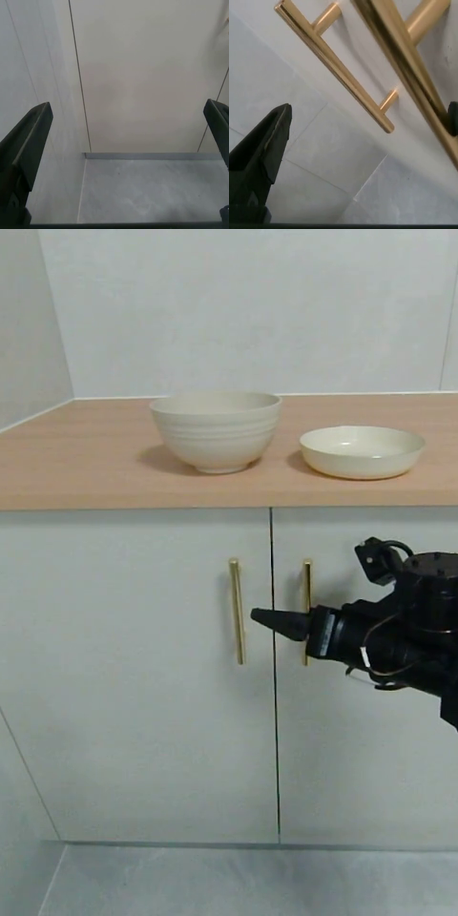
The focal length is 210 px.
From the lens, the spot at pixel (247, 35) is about 46.6 cm away.
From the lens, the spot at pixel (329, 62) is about 14.8 cm away.
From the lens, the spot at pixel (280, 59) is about 51.9 cm away.
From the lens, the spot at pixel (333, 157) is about 70.5 cm away.
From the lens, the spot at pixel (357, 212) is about 79.0 cm away.
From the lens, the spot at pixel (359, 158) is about 77.0 cm away.
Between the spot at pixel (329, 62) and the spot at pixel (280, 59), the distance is 40.9 cm.
